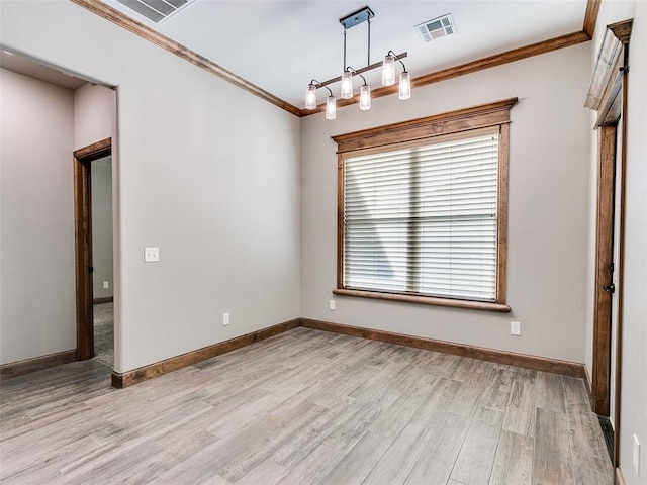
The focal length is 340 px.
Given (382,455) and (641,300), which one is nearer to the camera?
(641,300)

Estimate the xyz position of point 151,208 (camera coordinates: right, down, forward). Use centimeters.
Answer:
(-150, -30, 294)

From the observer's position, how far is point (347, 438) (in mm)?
2066

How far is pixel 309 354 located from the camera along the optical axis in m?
3.58

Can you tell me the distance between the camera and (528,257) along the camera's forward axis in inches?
124

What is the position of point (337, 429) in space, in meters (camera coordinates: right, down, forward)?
(0.09, 1.20, 2.16)

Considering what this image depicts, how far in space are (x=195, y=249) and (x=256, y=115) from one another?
1.77 metres

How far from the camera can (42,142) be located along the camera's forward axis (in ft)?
10.9

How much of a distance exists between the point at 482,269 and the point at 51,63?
398cm

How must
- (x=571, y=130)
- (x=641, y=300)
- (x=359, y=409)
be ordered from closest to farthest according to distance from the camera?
(x=641, y=300) < (x=359, y=409) < (x=571, y=130)

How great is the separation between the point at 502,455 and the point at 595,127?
2261mm

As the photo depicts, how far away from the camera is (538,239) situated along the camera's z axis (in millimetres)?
3098

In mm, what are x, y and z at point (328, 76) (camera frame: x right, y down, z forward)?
(49, -1806, 3660)

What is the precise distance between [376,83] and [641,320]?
132 inches

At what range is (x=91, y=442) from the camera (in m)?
2.01

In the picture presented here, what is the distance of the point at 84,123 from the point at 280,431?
3489mm

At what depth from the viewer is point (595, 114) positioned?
2539mm

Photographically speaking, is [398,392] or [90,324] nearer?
[398,392]

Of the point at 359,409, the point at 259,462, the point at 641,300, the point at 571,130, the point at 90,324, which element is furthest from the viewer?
the point at 90,324

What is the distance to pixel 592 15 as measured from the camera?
2584 millimetres

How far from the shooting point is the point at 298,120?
466 cm

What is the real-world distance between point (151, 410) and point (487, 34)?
403 centimetres

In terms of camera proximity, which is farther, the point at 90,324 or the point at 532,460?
the point at 90,324
